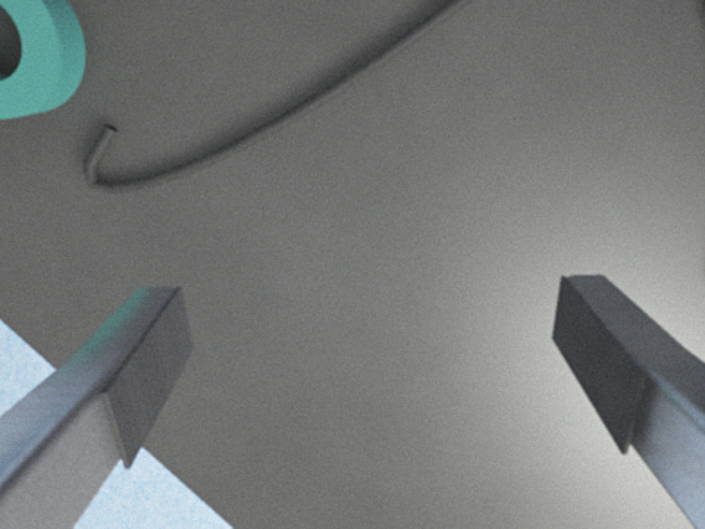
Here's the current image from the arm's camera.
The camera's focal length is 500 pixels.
Looking at pixel column 544, row 81 and pixel column 332, row 454, the camera sits closer to pixel column 544, row 81.
The range from the camera to pixel column 350, row 282 is 10 inches.
The z-distance from the camera to pixel column 698, row 296 is 10 inches.
Pixel column 96, row 253 has a depth from the camera of 10 inches.
Pixel column 356, row 207 lies at roughly 9 inches from the camera.
